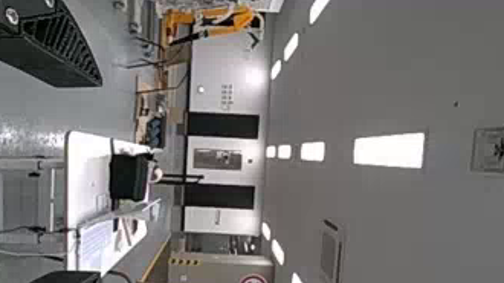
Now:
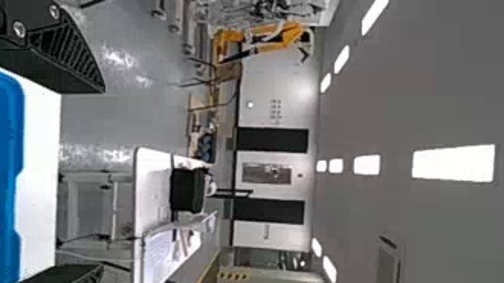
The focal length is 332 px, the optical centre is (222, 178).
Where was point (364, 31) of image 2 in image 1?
[312, 19]
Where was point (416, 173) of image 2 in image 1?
[357, 159]
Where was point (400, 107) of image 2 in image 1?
[344, 96]
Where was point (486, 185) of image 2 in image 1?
[416, 171]
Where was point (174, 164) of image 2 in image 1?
[115, 150]
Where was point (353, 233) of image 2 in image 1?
[299, 217]
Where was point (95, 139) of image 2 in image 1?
[27, 121]
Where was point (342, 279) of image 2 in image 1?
[289, 261]
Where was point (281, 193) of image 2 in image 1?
[232, 178]
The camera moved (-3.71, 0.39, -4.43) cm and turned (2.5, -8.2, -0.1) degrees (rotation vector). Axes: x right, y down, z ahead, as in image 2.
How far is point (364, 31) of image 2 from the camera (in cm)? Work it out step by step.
In image 1: (312, 19)
Lens distortion: small
Without the rotation = (312, 19) rotated by (-2.5, 8.2, 0.1) degrees = (363, 29)
Disparity in y = 29 − 31 = -2 px, too small to triangulate
Depth ≈ 528.4 cm
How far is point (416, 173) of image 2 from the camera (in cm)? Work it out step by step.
In image 1: (357, 159)
Lens distortion: small
Without the rotation = (357, 159) rotated by (-2.5, 8.2, 0.1) degrees = (416, 173)
Disparity in x = 416 − 416 = 0 px, too small to triangulate
Depth ≈ 334.7 cm
